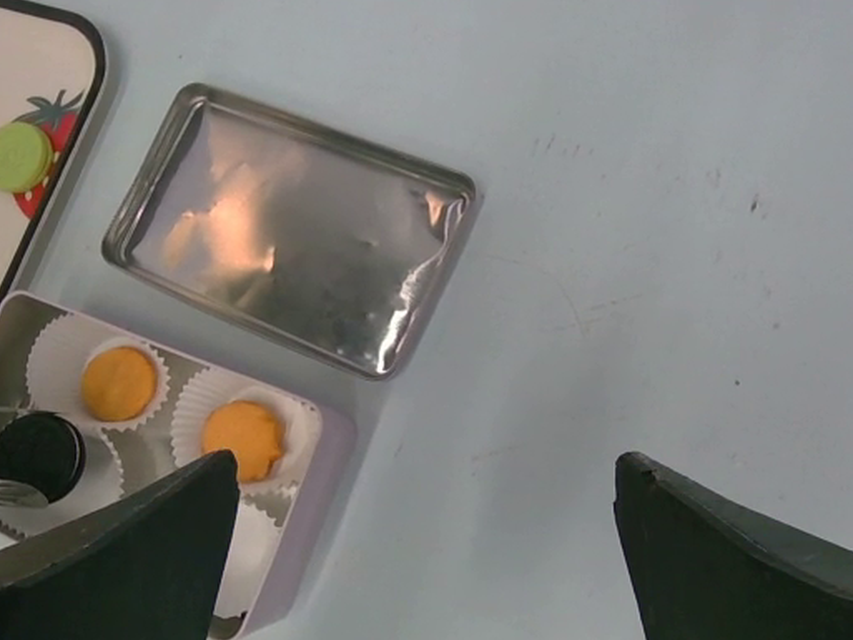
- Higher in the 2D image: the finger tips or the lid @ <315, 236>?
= the lid @ <315, 236>
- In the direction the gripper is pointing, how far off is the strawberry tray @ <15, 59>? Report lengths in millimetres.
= 345
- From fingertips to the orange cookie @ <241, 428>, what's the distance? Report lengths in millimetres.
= 198
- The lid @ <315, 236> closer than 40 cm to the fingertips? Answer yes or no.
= yes
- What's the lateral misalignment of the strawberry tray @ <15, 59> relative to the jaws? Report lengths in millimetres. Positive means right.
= -264
